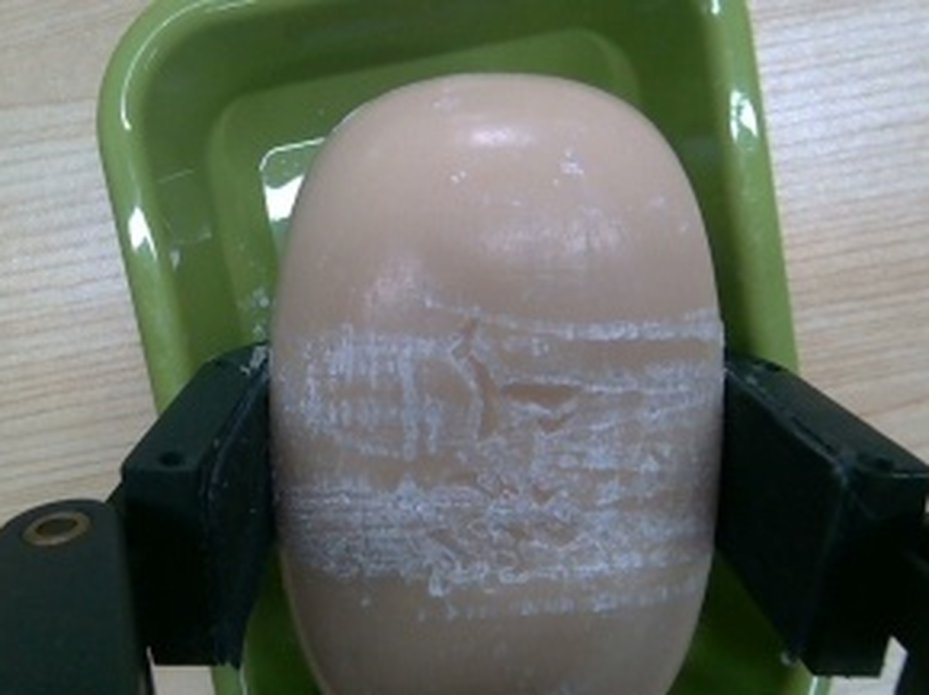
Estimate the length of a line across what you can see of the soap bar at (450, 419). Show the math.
Physical size ≈ 4.8 cm
Edges: (273, 419), (719, 419)
Apparent size = 719 - 273 = 446 px
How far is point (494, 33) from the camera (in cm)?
11.4
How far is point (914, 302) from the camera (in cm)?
13.0
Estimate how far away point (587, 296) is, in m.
0.066
